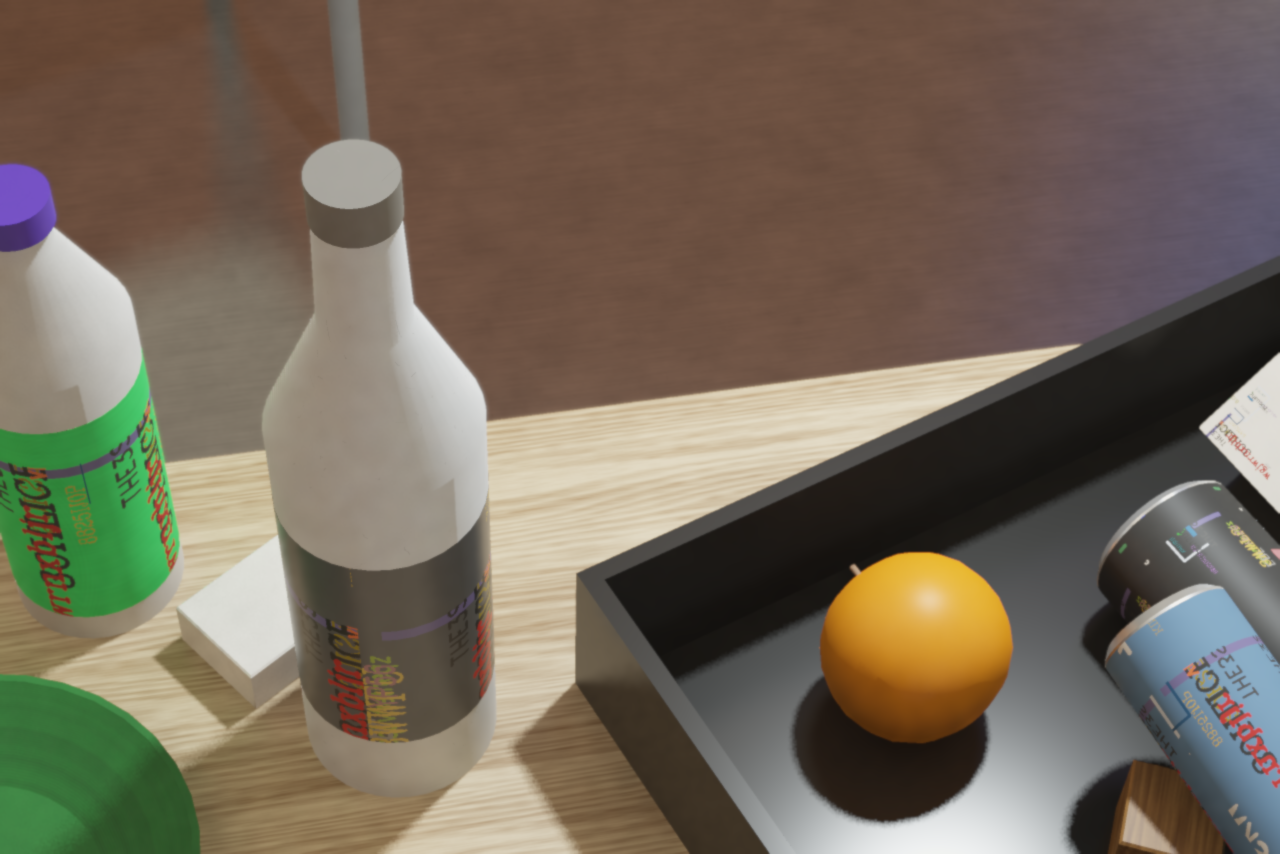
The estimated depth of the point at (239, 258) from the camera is 2.29 m.
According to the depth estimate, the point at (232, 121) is 2.41 m from the camera.
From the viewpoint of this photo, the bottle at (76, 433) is 0.86 m away.
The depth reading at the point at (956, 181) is 2.38 m.
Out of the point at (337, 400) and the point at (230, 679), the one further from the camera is the point at (230, 679).
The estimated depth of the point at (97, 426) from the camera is 0.87 m.
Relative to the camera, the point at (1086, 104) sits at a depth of 2.46 m.
